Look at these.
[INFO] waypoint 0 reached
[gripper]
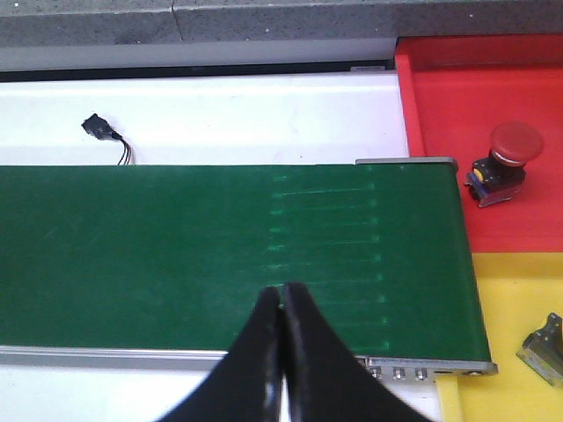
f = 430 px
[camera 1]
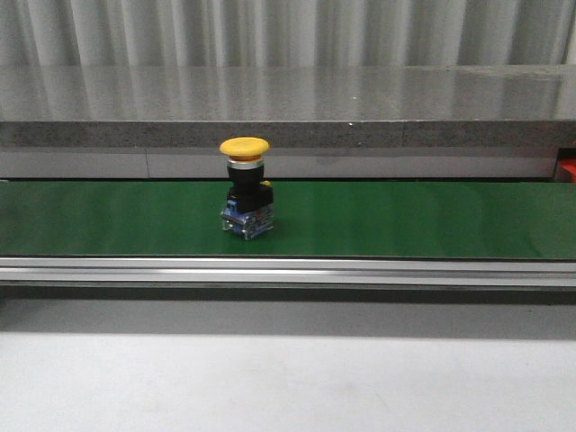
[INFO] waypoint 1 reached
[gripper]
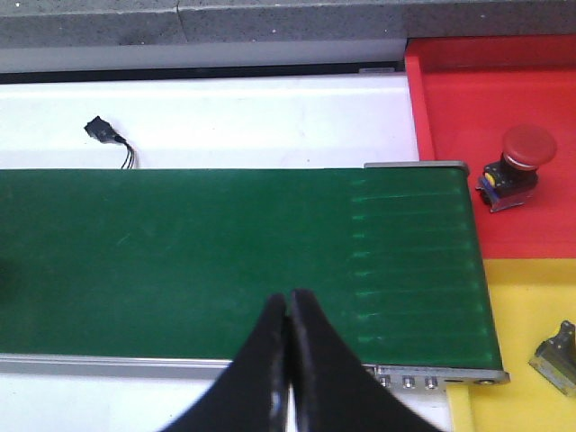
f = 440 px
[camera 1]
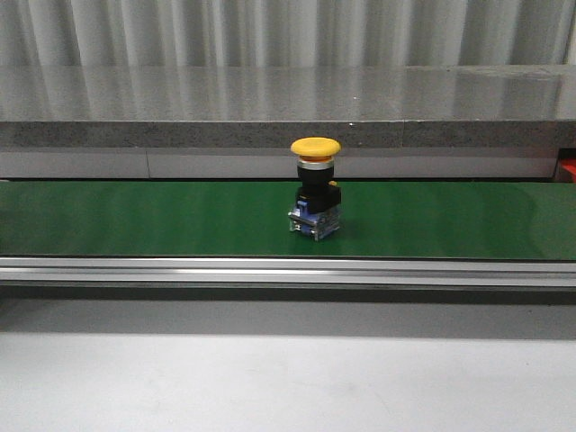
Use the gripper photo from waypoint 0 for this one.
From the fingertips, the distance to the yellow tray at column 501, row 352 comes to 26.9 cm.
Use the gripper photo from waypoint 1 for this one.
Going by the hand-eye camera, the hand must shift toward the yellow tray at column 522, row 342 down.
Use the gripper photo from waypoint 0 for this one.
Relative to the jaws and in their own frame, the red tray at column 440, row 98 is 16.7 cm to the right, 1.4 cm up and 35.8 cm forward.
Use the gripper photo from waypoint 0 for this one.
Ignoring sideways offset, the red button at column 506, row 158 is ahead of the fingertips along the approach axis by 21.8 cm.
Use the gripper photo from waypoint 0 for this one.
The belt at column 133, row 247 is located 23.1 cm from the end effector's fingertips.
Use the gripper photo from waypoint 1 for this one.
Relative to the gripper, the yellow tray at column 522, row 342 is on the right.
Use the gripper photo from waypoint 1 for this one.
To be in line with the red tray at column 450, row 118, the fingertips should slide 16.3 cm to the right.
